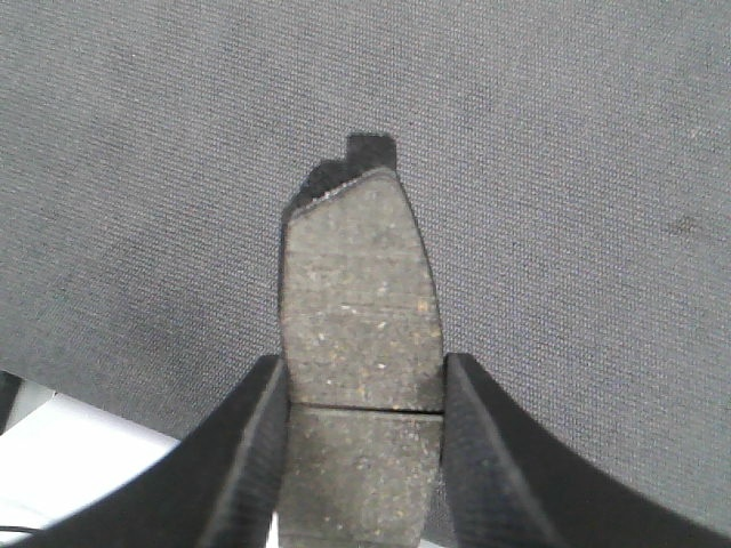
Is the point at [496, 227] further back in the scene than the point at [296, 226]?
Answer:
Yes.
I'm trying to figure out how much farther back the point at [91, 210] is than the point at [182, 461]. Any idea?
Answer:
~19.2 centimeters.
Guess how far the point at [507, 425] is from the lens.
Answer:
~8.7 centimeters.
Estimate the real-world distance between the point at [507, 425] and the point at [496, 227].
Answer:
~17.0 centimeters.
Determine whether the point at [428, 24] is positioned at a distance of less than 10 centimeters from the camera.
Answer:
No.
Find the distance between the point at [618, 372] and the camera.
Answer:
~24.0 centimeters.
